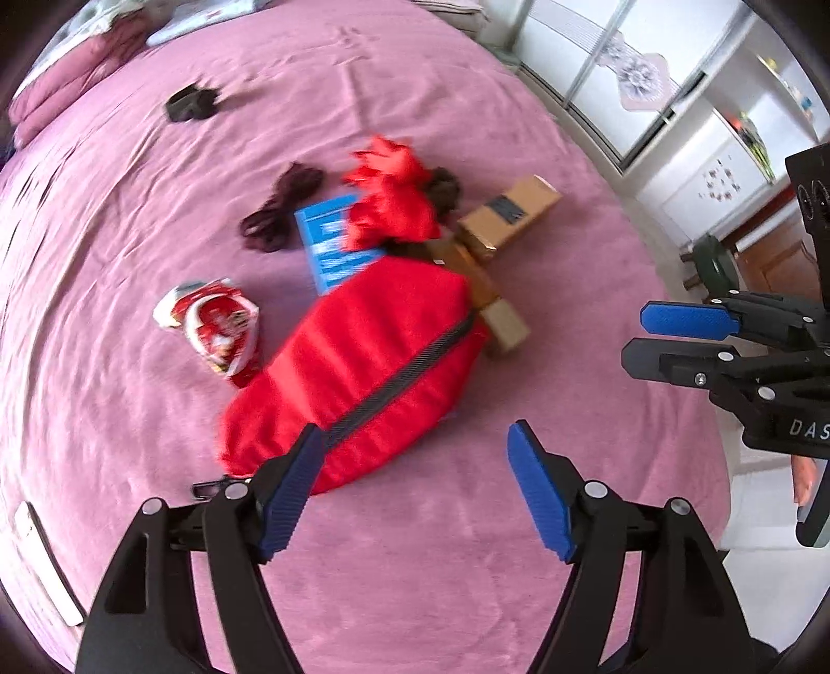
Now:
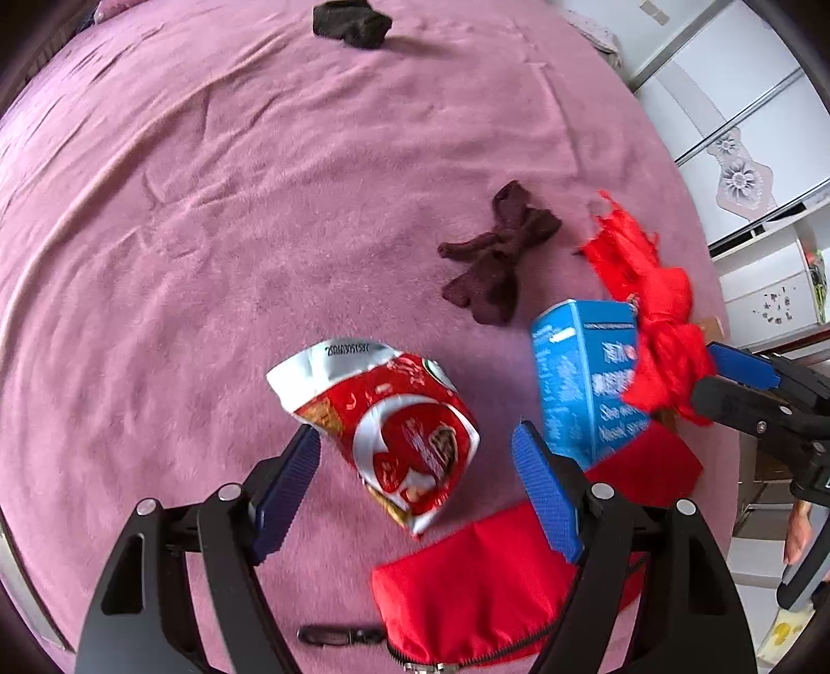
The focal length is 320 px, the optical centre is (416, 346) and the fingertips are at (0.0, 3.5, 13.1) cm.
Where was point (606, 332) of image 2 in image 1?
[328, 217]
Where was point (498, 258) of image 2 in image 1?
[267, 213]
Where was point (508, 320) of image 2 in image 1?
[285, 244]
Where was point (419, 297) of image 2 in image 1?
[234, 254]
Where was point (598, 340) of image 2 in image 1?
[319, 224]
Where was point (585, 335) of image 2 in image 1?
[309, 226]
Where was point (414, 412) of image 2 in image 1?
[214, 304]
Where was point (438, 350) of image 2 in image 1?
[244, 279]
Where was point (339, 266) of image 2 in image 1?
[192, 256]
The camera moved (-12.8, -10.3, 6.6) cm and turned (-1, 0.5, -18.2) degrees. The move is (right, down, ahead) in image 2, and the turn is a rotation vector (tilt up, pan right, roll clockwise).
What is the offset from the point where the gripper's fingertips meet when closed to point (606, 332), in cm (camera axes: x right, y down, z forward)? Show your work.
Same point in image 1: (328, 217)
Lens distortion: too large to triangulate
Depth ≈ 14.0 cm
Right of the camera ≈ 9.5 cm
Down from the camera ≈ -0.7 cm
From the fingertips = (right, down, depth) − fingertips = (9.5, -0.7, 14.0) − (0.0, 3.5, 13.1) = (9.5, -4.2, 0.9) cm
Between the fingers? no
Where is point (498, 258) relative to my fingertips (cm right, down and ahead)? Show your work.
Same point in image 1: (267, 213)
Lens distortion: too large to triangulate
Depth ≈ 16.2 cm
Right of the camera ≈ 4.3 cm
Down from the camera ≈ -4.7 cm
From the fingertips = (right, down, depth) − fingertips = (4.3, -4.7, 16.2) − (0.0, 3.5, 13.1) = (4.3, -8.2, 3.1) cm
Between the fingers? no
